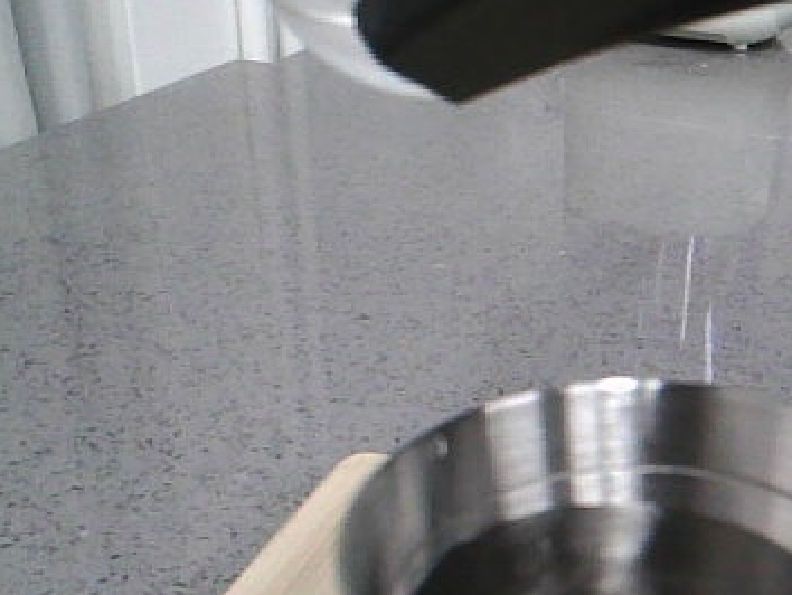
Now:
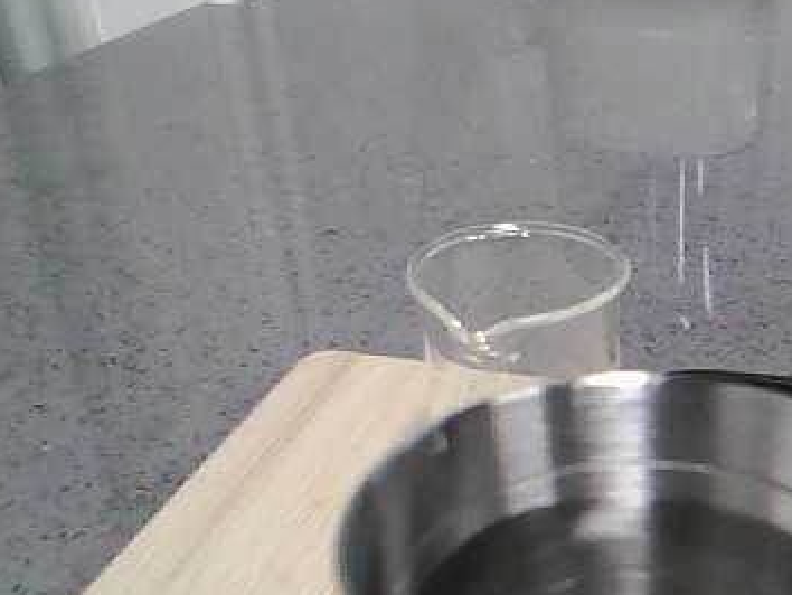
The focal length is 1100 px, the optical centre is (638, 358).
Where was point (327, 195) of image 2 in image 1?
[361, 276]
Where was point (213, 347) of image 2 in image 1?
[249, 434]
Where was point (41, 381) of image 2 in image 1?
[78, 461]
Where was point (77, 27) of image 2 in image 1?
[114, 77]
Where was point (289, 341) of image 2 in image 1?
[324, 432]
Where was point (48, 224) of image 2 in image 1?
[85, 289]
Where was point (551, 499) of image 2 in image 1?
moved
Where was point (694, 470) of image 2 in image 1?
moved
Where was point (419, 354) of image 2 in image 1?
hidden
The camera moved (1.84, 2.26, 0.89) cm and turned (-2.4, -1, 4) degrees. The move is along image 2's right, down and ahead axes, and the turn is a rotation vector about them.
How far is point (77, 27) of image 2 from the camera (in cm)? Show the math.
Match in image 1: (114, 77)
Lens distortion: small
Without the rotation = (114, 77) rotated by (2.4, 1, -4) degrees = (112, 67)
Disparity in y = 67 - 27 = 40 px
Pixels from centre = 67 - 358 = -291 px
Depth = (focal length × move down - pixels from centre × move ahead) / disparity = (1100 × 2.26 - (-291) × 0.89) / 40 = (2486 - (-258.99)) / 40 = 2744.99 / 40 = 68.6 cm
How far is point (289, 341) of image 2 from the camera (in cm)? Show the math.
Match in image 1: (324, 432)
Lens distortion: small
Without the rotation = (324, 432) rotated by (2.4, 1, -4) degrees = (350, 406)
Disparity in y = 406 - 341 = 65 px
Pixels from centre = 406 - 358 = 48 px
Depth = (focal length × move down - pixels from centre × move ahead) / disparity = (1100 × 2.26 - 48 × 0.89) / 65 = (2486 - 42.72) / 65 = 2443.28 / 65 = 37.6 cm
